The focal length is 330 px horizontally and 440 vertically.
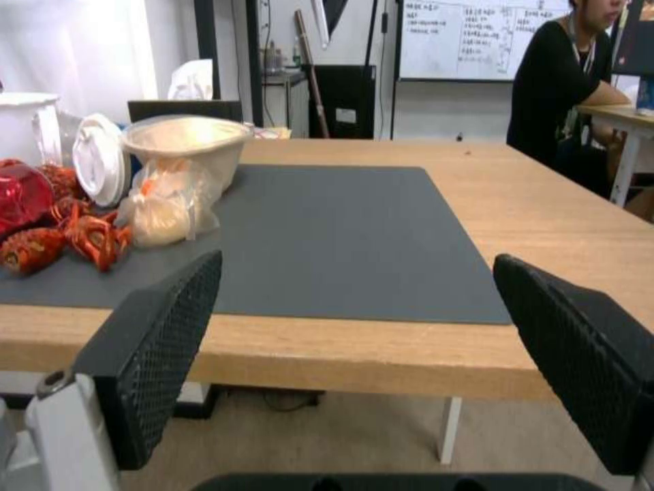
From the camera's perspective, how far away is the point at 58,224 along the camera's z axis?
0.343m

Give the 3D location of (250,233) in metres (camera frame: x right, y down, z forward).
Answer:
(-0.084, -0.009, 0.362)

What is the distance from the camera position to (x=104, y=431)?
2.40 inches

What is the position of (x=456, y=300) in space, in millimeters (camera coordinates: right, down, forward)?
(99, 32, 253)

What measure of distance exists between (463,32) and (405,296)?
252.4 centimetres

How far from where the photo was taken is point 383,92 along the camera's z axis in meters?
2.639

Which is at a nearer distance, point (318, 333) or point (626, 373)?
point (626, 373)

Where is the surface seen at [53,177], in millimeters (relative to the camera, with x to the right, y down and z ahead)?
(-387, -71, 464)

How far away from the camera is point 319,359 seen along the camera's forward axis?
0.210 m

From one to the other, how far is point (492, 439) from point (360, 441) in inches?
16.45

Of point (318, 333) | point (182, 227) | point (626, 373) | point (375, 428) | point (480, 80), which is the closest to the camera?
point (626, 373)

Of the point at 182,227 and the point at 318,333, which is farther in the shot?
the point at 182,227

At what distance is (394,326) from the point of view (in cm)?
23.2

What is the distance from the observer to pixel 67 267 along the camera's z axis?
1.005 ft

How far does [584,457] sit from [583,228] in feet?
3.024

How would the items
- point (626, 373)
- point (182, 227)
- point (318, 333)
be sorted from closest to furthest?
point (626, 373) → point (318, 333) → point (182, 227)

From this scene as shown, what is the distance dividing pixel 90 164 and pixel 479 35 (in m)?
2.567

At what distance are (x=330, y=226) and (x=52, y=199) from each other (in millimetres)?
325

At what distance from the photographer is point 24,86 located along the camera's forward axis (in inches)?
32.47

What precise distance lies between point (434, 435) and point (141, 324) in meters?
1.164

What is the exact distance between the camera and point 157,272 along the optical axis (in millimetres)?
299

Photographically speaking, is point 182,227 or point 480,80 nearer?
point 182,227

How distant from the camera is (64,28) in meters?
0.777
